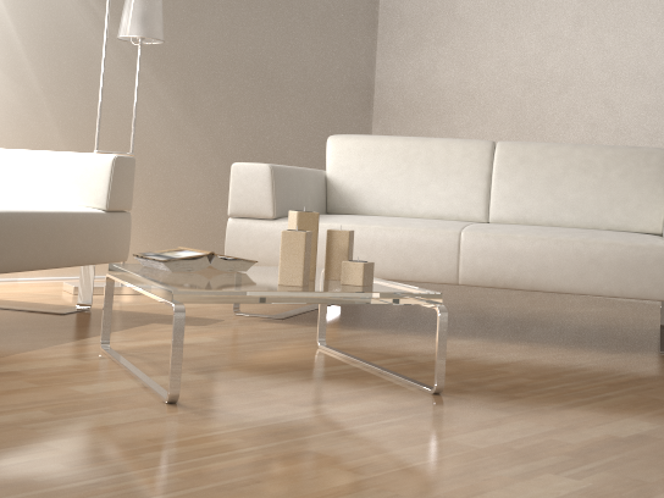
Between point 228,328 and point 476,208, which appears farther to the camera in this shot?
point 476,208

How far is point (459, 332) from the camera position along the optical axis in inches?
157

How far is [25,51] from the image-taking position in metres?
4.95

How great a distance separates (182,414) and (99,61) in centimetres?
324

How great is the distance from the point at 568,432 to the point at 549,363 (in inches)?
39.2

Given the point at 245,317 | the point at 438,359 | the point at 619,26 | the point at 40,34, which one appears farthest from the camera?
the point at 619,26

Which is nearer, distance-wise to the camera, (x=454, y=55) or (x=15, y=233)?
(x=15, y=233)

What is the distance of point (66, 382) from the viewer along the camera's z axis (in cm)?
268

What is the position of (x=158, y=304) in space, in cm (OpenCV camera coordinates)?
(-69, 21, 441)

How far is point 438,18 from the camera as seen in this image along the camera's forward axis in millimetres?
6456

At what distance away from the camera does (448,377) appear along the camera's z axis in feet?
9.88

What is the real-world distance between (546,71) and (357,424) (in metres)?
4.01

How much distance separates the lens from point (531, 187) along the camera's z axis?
169 inches

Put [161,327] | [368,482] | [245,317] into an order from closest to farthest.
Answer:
[368,482] → [161,327] → [245,317]

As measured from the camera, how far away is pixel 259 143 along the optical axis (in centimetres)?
610

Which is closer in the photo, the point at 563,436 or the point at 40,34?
the point at 563,436

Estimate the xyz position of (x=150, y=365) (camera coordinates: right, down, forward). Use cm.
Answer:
(-48, 30, 298)

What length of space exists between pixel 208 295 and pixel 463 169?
2.09 m

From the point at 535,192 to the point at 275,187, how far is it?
1.07 m

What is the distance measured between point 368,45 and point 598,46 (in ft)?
5.26

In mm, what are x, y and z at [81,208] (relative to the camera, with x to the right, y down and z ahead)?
(-870, -147, 3790)

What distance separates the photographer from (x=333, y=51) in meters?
6.49

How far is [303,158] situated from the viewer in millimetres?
6377
